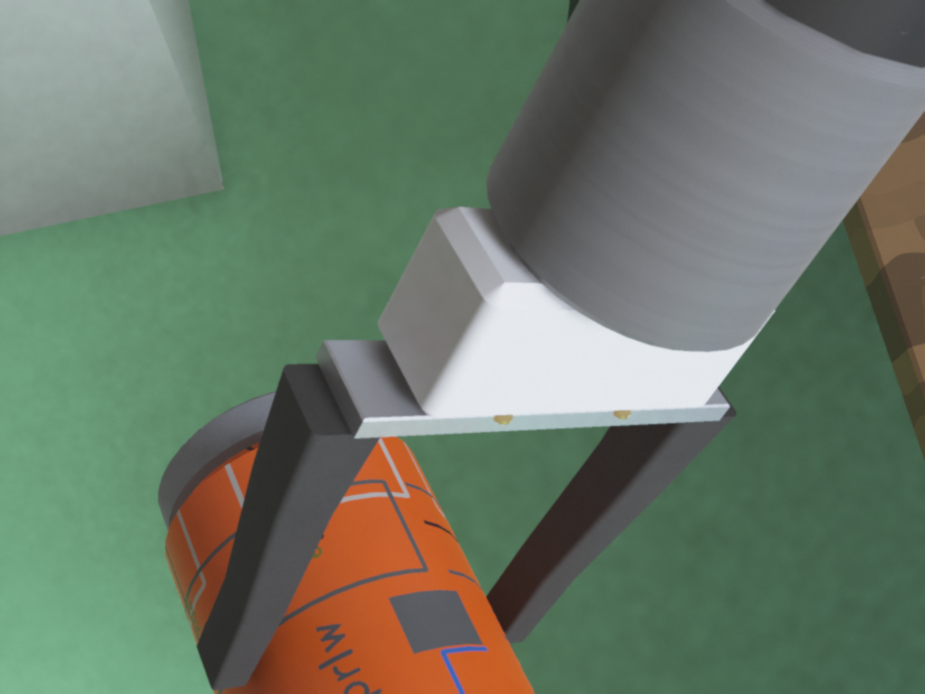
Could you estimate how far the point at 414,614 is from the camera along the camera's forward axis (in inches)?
13.86

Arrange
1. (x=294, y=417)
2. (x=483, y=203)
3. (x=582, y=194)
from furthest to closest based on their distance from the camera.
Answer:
(x=483, y=203), (x=294, y=417), (x=582, y=194)

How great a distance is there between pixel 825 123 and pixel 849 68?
0.035ft

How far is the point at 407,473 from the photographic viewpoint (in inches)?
15.49

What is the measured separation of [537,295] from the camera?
0.272 m

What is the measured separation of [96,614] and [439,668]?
3.962 ft

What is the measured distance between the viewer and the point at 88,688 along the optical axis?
56.97 inches

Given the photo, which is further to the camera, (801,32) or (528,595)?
(528,595)

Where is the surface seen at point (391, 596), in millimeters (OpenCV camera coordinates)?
(-18, 63, 354)

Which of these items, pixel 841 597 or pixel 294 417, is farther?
pixel 841 597

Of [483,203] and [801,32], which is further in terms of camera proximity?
[483,203]

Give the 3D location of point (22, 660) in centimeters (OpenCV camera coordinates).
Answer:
(-46.0, 32.7, 145.6)

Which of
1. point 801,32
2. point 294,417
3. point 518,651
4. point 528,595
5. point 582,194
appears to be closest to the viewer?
point 801,32

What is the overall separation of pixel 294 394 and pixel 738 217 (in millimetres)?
97

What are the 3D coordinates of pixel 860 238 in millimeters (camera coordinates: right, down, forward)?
(202, -55, 708)

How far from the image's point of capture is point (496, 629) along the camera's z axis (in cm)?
37.0

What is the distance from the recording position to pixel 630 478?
1.169ft

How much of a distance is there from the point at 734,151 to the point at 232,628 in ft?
0.559

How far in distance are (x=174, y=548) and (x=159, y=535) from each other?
45.03 inches

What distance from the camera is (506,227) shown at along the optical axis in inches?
10.74

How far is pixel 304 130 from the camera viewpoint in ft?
5.408

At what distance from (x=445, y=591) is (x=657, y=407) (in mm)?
82

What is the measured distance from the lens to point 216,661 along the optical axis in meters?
0.343
